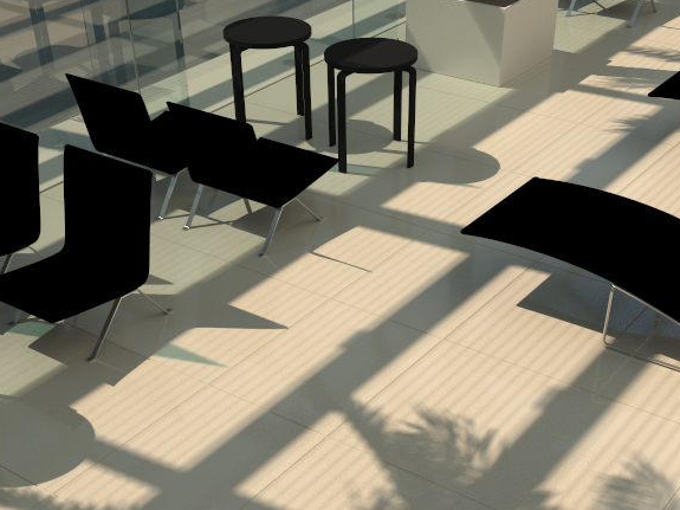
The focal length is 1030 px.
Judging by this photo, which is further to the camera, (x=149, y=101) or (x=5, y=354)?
(x=149, y=101)

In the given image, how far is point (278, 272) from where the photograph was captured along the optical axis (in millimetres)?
6800

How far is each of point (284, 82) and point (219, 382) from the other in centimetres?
473

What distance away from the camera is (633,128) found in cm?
881

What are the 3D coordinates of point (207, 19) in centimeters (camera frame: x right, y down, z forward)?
(-106, -182, 898)

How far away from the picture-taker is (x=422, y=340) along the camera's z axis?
6.06 metres

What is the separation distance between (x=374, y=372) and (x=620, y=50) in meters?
5.88

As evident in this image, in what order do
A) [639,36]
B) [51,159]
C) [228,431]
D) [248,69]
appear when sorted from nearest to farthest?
1. [228,431]
2. [51,159]
3. [248,69]
4. [639,36]

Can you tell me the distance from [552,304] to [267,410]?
1979 mm

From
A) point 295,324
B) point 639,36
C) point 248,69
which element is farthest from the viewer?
point 639,36

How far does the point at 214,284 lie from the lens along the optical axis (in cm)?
668

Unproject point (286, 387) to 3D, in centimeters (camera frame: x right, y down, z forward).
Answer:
(-29, 71, 566)

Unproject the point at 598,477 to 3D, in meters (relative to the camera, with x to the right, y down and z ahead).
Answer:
(1.27, 1.06, 4.93)

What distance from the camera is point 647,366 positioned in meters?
5.78

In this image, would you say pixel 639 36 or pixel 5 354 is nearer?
pixel 5 354

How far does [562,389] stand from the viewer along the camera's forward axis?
18.3 ft

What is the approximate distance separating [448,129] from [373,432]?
13.4 feet

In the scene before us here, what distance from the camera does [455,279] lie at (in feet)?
21.9

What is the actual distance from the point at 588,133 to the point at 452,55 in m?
1.69

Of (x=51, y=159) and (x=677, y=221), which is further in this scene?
(x=51, y=159)

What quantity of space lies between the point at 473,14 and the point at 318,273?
374 centimetres

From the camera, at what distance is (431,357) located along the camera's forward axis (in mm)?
5891

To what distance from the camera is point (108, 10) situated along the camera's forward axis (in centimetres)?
811
